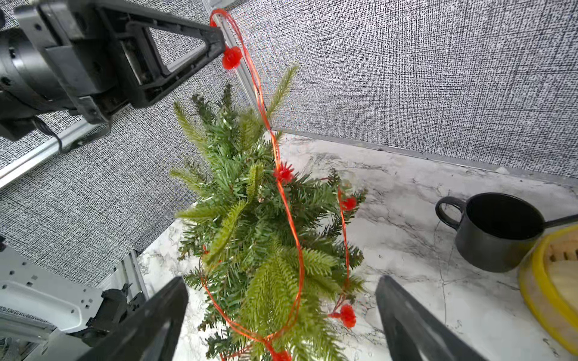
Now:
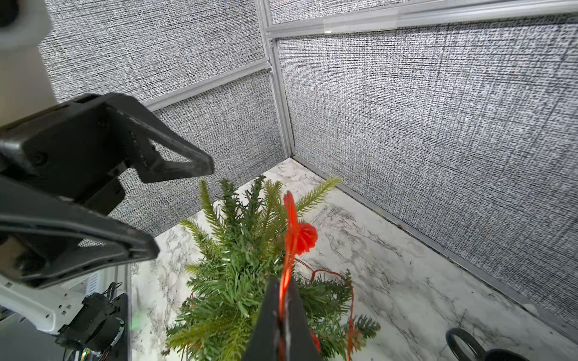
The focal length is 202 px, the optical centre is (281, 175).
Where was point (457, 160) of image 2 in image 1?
[411, 62]
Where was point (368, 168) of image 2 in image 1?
[340, 108]
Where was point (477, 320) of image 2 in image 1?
[460, 194]
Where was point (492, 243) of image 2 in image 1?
[459, 128]
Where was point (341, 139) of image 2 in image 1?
[309, 90]
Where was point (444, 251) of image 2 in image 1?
[423, 155]
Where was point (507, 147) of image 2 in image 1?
[446, 29]
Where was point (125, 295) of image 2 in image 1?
[141, 294]
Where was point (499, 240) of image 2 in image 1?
[463, 122]
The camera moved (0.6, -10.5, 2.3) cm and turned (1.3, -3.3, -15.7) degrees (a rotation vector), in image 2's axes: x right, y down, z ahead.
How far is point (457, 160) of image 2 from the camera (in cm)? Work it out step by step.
Same point in image 1: (411, 62)
Lens distortion: small, but non-square pixels can throw off triangulation
Depth ≈ 39.8 cm
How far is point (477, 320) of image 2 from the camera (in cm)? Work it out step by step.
Same point in image 1: (460, 194)
Lens distortion: small, but non-square pixels can throw off triangulation
Depth ≈ 39.4 cm
